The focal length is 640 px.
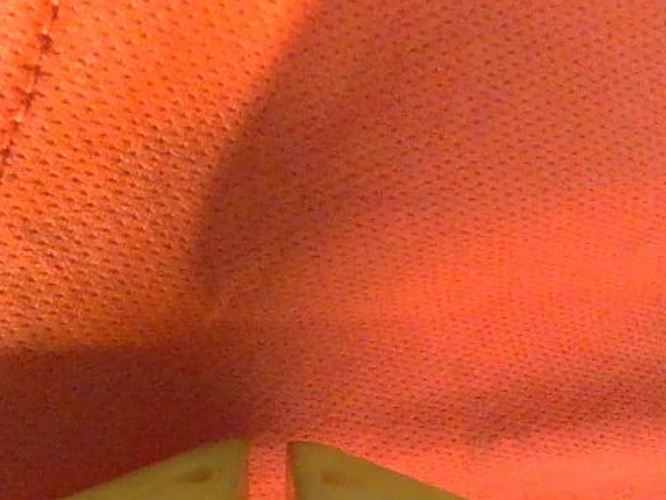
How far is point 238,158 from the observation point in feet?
0.302

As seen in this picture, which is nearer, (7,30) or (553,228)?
(7,30)

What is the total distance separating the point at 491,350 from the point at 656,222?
3.8 centimetres

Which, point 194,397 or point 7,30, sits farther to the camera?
point 194,397

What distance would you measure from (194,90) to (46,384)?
48mm

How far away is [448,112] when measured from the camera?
100 mm

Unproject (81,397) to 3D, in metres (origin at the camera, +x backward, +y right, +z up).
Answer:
(-0.092, -0.038, -0.022)

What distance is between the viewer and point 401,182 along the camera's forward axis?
0.333ft

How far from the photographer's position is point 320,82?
3.65 inches

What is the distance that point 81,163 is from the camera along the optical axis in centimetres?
8.2

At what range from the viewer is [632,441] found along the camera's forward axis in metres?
0.139

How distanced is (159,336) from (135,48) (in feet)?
0.139

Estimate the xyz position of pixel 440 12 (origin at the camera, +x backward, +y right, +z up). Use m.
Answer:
(-0.094, 0.015, 0.035)

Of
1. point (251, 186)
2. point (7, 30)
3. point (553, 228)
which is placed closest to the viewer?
point (7, 30)

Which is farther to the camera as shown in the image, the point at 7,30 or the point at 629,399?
the point at 629,399

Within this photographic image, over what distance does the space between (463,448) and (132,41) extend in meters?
0.091

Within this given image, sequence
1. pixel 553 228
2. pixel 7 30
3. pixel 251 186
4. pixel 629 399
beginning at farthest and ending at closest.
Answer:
1. pixel 629 399
2. pixel 553 228
3. pixel 251 186
4. pixel 7 30

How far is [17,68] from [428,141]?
0.197 feet

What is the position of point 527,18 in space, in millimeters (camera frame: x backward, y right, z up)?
(-99, 29, 35)

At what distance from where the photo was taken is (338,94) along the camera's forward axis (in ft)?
0.308

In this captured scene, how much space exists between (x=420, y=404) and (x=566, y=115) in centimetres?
5.4

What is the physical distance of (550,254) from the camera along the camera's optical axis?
11.7cm

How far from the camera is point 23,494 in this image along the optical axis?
93mm
